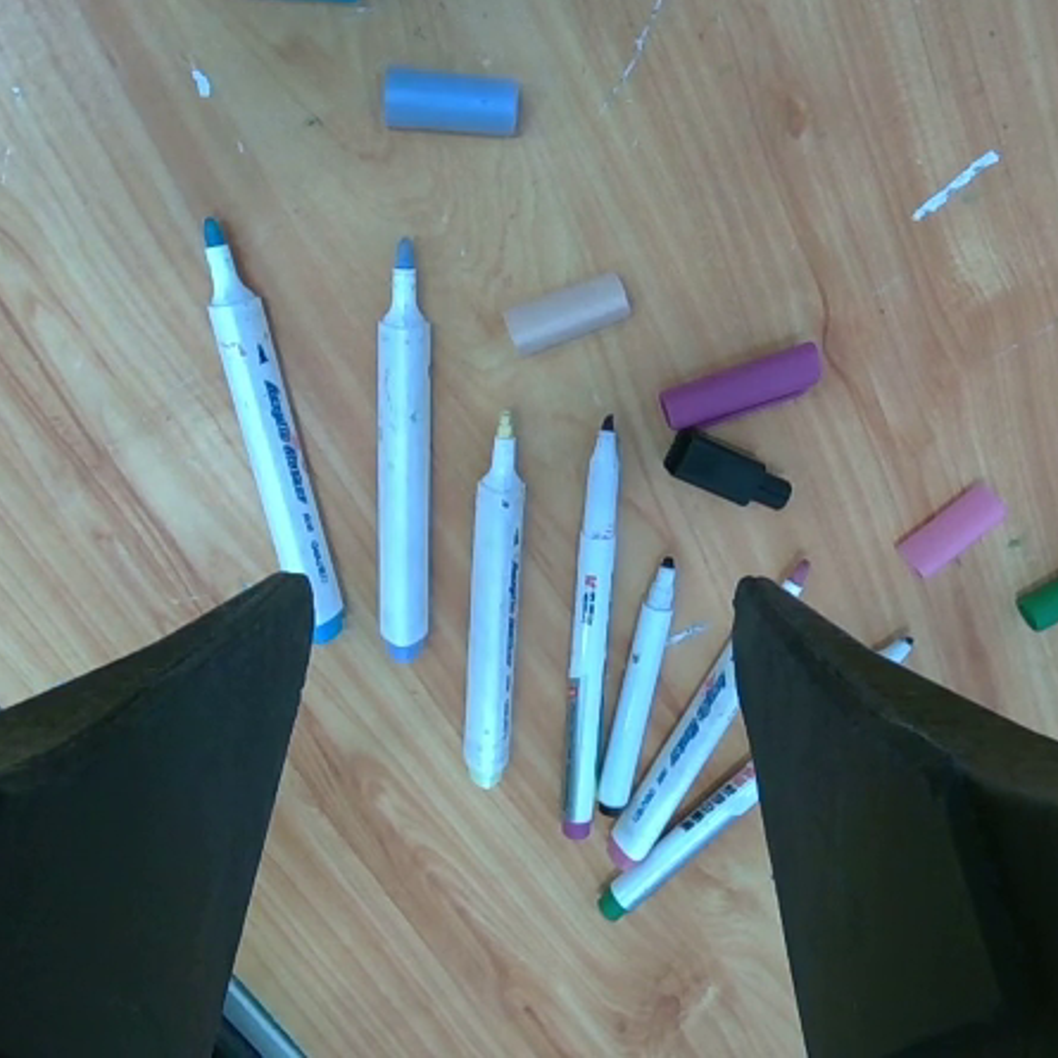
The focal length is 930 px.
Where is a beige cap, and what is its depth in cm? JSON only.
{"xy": [590, 307], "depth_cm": 22.8}
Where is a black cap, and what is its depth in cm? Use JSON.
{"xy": [700, 462], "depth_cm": 24.3}
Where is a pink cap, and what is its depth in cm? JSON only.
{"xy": [975, 512], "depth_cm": 26.2}
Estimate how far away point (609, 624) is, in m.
0.268
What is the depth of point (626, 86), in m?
0.221
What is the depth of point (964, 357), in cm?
25.4
